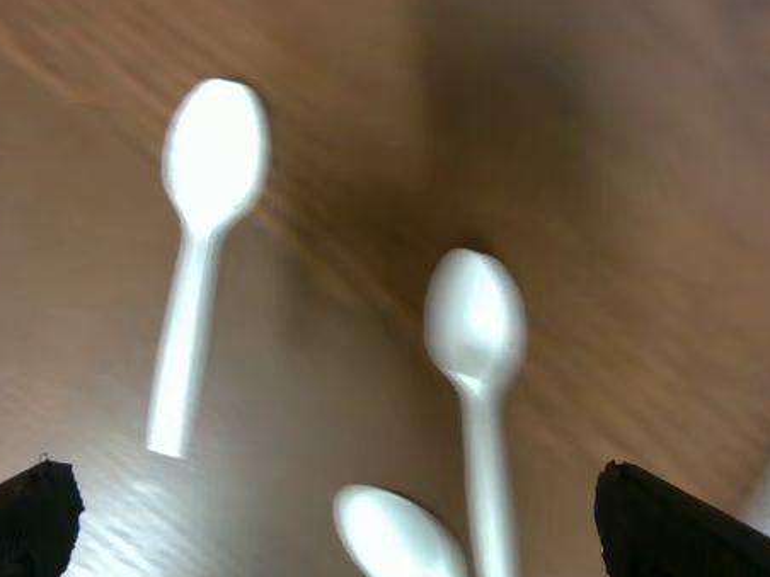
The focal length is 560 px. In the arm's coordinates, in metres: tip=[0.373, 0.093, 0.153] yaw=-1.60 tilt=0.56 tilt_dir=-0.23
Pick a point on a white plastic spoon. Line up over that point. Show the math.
White plastic spoon: pixel (404, 550)
Where the gripper would land: (283, 402)
Error right in the image ≈ 0.057 m
Error up in the image ≈ -0.068 m
Image right, in the arm's axes = (cos(yaw), sin(yaw)) = (cos(-1.60), sin(-1.60)) = (-0.029, -1.000)
Image up, in the arm's axes = (-sin(yaw), cos(yaw)) = (1.000, -0.029)
Move = error right * image right + error up * image up = 0.057 * (-0.029, -1.000) + (-0.068) * (1.000, -0.029) = (-0.070, -0.055) m
Goal = tip + move = (0.373, 0.093) + (-0.070, -0.055) = (0.303, 0.038) m
Distance to move = sqrt((-0.070)^2 + (-0.055)^2) = 0.089 m
Lined up to begin with (within 0.02 m)? 0.089 >= 0.02, so no
